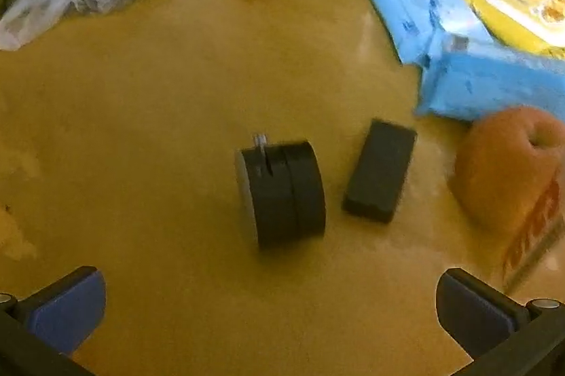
Rotate the picture so its left edge becomes the top. Is the black caster wheel now above or below the small black rectangular block @ 381,170? Answer: above
Suppose the robot picks up the apple, then the small black rectangular block @ 381,170. Which way does its hand move between the picks, right or left? Answer: left
Which side should I shove the apple from, left or right, so it slides out of the frame across the more distant side edge? Answer: right
